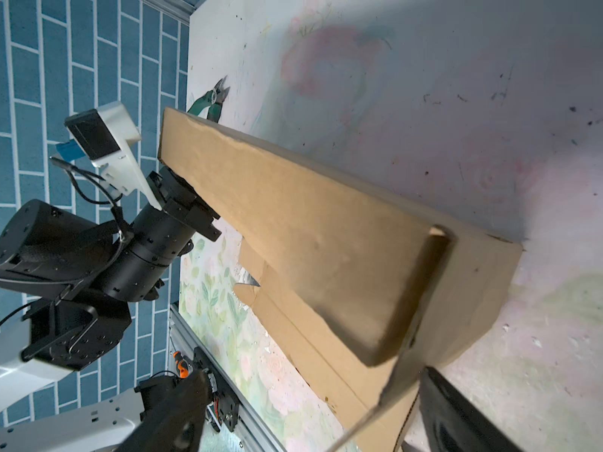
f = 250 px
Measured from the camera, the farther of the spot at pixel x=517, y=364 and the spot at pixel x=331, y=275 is the spot at pixel x=517, y=364.
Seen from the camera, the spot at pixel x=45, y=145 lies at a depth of 0.55 metres.
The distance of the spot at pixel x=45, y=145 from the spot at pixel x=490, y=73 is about 0.76 metres.
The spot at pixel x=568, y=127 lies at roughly 0.17 metres from the camera.
